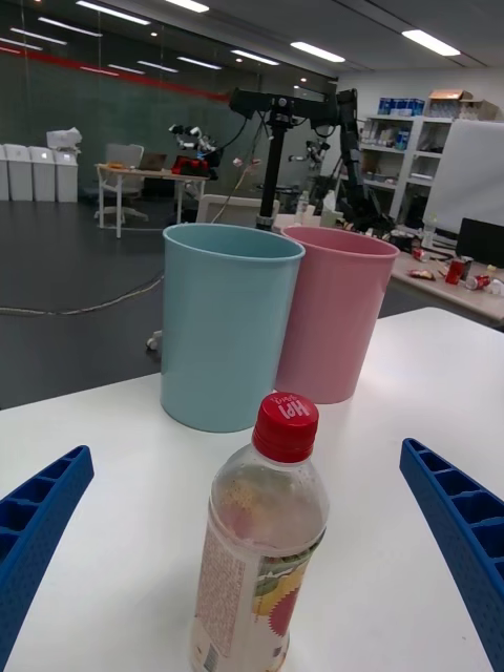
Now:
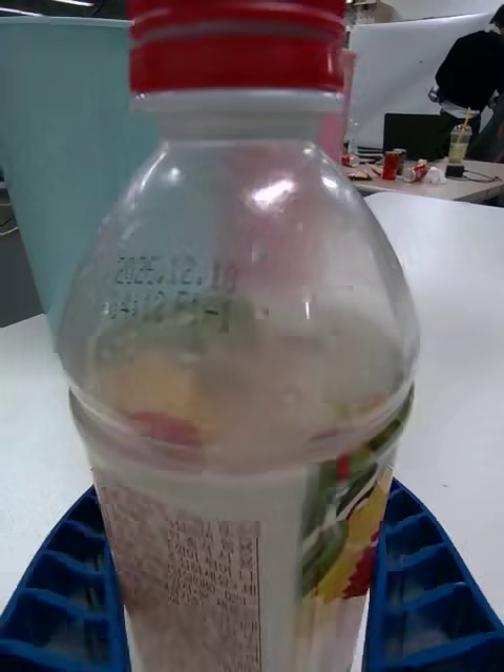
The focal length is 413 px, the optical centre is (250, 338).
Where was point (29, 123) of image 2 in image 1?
[193, 294]
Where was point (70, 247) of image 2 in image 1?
[195, 356]
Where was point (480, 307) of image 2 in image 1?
[464, 438]
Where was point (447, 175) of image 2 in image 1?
out of view
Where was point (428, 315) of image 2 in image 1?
[421, 436]
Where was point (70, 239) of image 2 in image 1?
[196, 353]
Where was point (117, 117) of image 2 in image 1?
[240, 300]
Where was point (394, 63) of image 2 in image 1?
[489, 159]
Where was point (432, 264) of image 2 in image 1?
[444, 391]
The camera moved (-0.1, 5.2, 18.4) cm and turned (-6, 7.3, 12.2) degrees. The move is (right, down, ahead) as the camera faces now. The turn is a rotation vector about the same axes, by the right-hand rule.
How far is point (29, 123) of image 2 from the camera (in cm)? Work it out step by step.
Same point in image 1: (193, 294)
Lens distortion: small
Corrected for the turn = (193, 294) rotated by (6, -7.3, -12.2) degrees = (124, 267)
Parallax in y = 267 - 123 = 144 px
Pixels from centre = 267 - 338 = -71 px
Depth = (focal length * move down - pixels from centre * move ahead) / parallax = (413 * 5.2 - (-71) * 18.4) / 144 = (2147.6 - (-1306.4)) / 144 = 3454 / 144 = 24.0 cm
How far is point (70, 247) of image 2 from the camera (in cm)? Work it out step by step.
Same point in image 1: (195, 356)
Lens distortion: small
Corrected for the turn = (195, 356) rotated by (6, -7.3, -12.2) degrees = (141, 330)
Parallax in y = 330 - 247 = 83 px
Pixels from centre = 330 - 338 = -8 px
Depth = (focal length * move down - pixels from centre * move ahead) / parallax = (413 * 5.2 - (-8) * 18.4) / 83 = (2147.6 - (-147.2)) / 83 = 2294.8 / 83 = 27.6 cm
